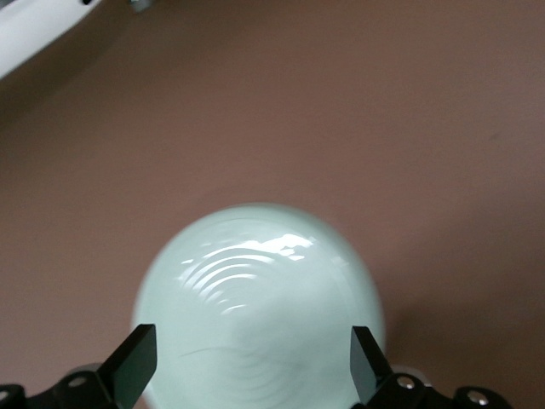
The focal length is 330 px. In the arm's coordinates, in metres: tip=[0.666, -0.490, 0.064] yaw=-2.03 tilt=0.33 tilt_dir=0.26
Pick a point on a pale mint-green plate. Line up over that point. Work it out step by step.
Pale mint-green plate: pixel (254, 297)
Going straight down, the gripper lands at: (281, 313)
Error right in the picture ≈ -0.019 m
Error up in the picture ≈ 0.011 m
Picture right, in the arm's axes = (cos(yaw), sin(yaw)) = (cos(-2.03), sin(-2.03)) = (-0.443, -0.896)
Picture up, in the arm's axes = (-sin(yaw), cos(yaw)) = (0.896, -0.443)
Move = error right · picture right + error up · picture up = -0.019 · (-0.443, -0.896) + 0.011 · (0.896, -0.443) = (0.018, 0.012) m
Target = tip + move = (0.666, -0.490) + (0.018, 0.012) = (0.684, -0.478) m
Length of the move = √(0.018² + 0.012²) = 0.022 m
Lined up before the move (within 0.02 m)? 0.022 ≥ 0.02, so no
